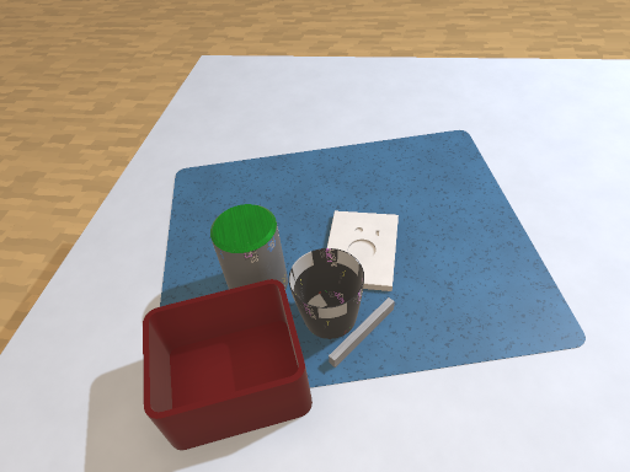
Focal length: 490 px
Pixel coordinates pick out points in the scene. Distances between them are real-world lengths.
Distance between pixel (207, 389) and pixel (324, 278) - 18 centimetres
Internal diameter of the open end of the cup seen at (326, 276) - 8 centimetres
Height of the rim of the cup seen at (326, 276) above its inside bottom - 7 centimetres
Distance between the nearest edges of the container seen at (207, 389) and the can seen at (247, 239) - 2 centimetres
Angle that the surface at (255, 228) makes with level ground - 0°
